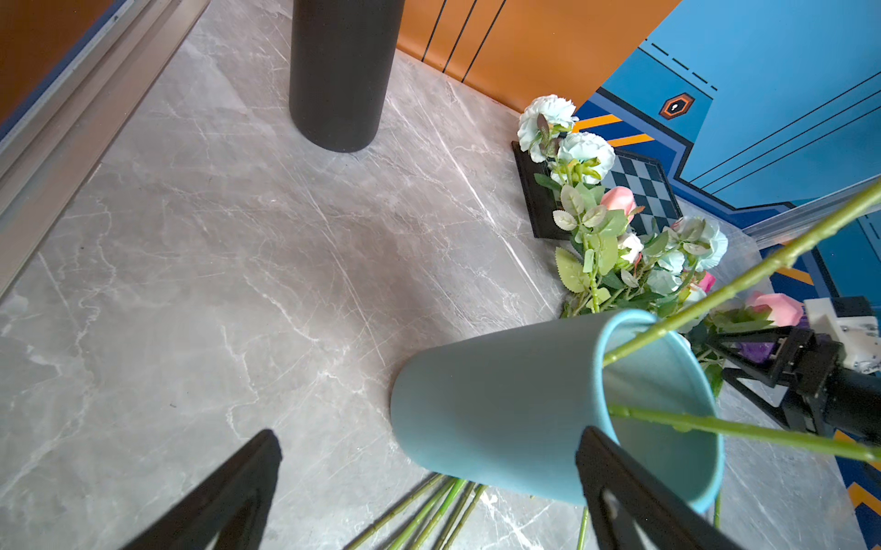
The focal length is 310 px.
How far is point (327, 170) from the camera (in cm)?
34.2
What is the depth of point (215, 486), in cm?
6.8
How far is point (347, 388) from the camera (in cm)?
27.6
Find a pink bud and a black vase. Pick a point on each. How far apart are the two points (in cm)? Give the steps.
Pink bud: pixel (787, 312), depth ≈ 43.1 cm
Black vase: pixel (344, 33), depth ≈ 24.6 cm
Offset across the image ≈ 61.4 cm
Depth offset = 43.1 - 24.6 = 18.5 cm
Distance = sqrt(offset across the image^2 + depth offset^2) = sqrt(61.4^2 + 18.5^2) = 64.1 cm
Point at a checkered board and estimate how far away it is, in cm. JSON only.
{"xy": [638, 173], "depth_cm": 53.5}
